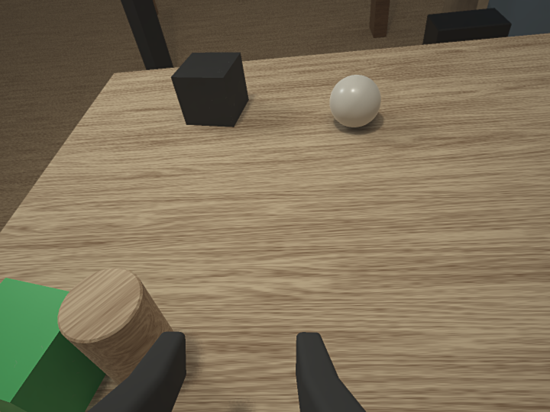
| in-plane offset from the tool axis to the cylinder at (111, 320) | 0.051 metres left, 0.005 metres up. |
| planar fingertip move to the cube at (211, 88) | 0.041 metres left, 0.127 metres up. |
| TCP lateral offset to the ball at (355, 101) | 0.078 metres right. |
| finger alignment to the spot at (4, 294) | 0.119 metres left, 0.002 metres up. |
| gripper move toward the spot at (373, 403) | 0.058 metres right, 0.045 metres down, 0.038 metres forward. |
